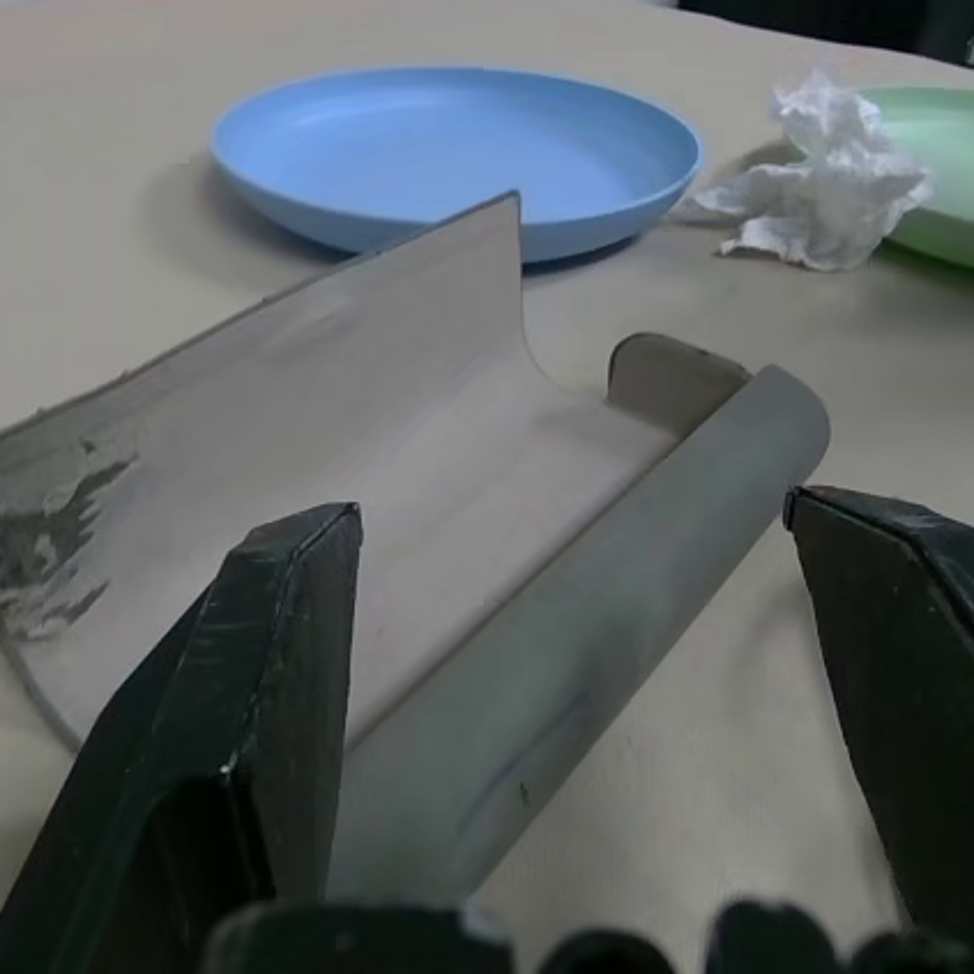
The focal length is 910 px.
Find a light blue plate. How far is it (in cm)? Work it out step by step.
Location: (295, 157)
Edges: (212, 148), (692, 174)
Size in the image = √((692 - 212)² + (174 - 148)²) = 481 px
True size ≈ 17.7 cm
Distance = focal length × true size / size in the image = 910 × 17.7 / 481 = 33.5 cm
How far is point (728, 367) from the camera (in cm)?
20.4
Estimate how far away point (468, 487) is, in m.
0.213
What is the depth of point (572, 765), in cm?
13.7
